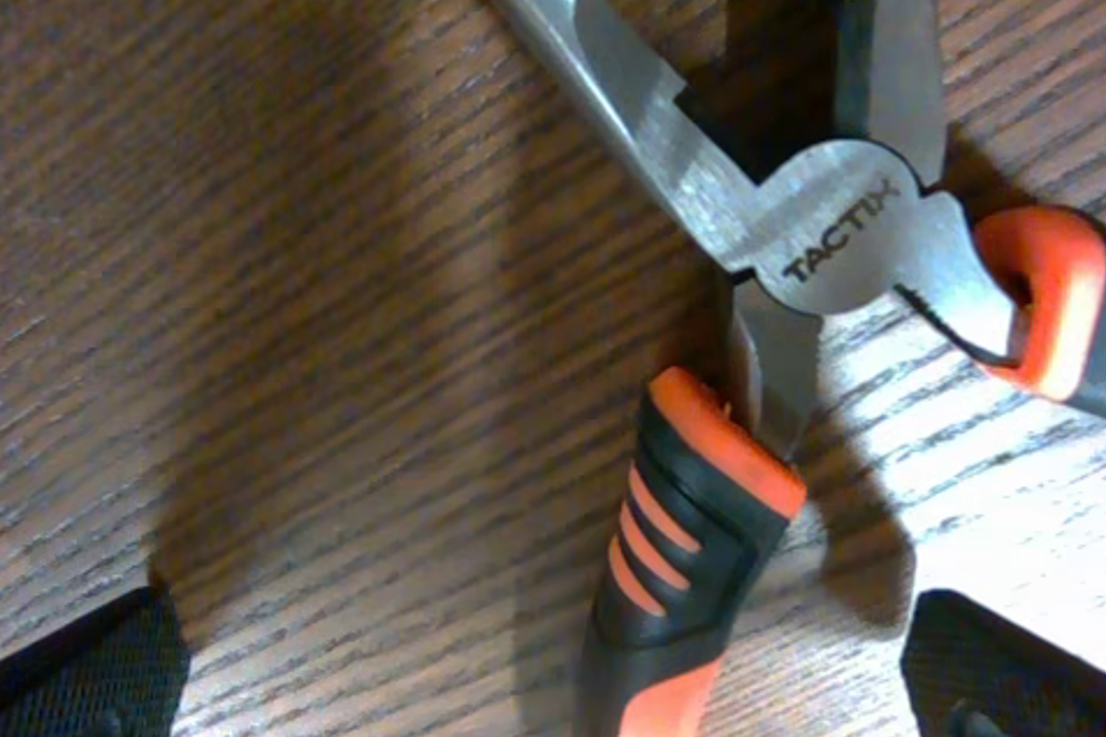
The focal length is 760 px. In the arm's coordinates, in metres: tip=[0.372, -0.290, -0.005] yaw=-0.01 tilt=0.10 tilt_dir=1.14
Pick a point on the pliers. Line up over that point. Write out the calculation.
Pliers: at (1074, 320)
Spot straight below the gripper: (537, 608)
Offset right in the image ≈ 0.049 m
Offset up in the image ≈ 0.044 m
Image right, in the arm's axes = (cos(yaw), sin(yaw)) = (cos(-0.01), sin(-0.01)) = (1.000, -0.010)
Image up, in the arm's axes = (-sin(yaw), cos(yaw)) = (0.010, 1.000)
Move = offset right · image right + offset up · image up = 0.049 · (1.000, -0.010) + 0.044 · (0.010, 1.000) = (0.049, 0.044) m
Goal = tip + move = (0.372, -0.290) + (0.049, 0.044) = (0.421, -0.246) m
Distance to move = √(0.049² + 0.044²) = 0.066 m
Already lined up (within 0.02 m)? 0.066 ≥ 0.02, so no
